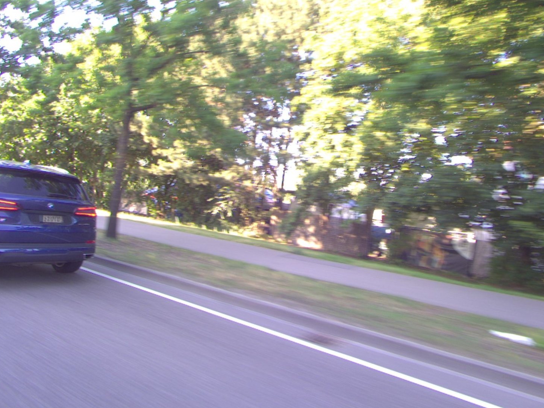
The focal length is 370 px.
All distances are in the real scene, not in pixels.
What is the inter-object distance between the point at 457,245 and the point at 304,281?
446 inches

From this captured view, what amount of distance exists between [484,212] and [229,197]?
1639 cm

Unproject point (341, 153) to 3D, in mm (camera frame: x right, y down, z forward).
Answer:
(2974, -2042, 15600)

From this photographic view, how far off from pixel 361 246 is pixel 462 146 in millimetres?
9159

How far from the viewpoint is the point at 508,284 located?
14.0 metres

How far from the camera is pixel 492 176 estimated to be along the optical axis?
9.74 metres

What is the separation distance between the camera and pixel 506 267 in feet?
51.0

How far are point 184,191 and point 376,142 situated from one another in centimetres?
1388

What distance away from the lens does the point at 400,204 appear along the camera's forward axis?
11360 millimetres

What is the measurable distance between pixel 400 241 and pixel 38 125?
25.8m

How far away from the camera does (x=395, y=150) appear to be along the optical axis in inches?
496

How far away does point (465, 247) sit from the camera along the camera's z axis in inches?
635

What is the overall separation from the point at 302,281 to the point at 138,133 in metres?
18.1

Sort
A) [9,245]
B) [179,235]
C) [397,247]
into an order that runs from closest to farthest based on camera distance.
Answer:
[9,245], [179,235], [397,247]

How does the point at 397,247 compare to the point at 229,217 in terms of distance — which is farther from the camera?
the point at 229,217

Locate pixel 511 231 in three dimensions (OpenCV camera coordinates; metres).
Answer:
(6.63, 0.72, 9.87)

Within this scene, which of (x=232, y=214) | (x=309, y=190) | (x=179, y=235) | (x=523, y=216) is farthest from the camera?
(x=232, y=214)

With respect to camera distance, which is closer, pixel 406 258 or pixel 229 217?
pixel 406 258

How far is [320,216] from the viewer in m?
20.3

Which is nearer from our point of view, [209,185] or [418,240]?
[418,240]

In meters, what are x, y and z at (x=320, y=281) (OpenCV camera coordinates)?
(1.08, 1.66, 8.21)

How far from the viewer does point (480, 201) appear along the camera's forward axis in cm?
996

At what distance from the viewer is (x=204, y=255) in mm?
9976
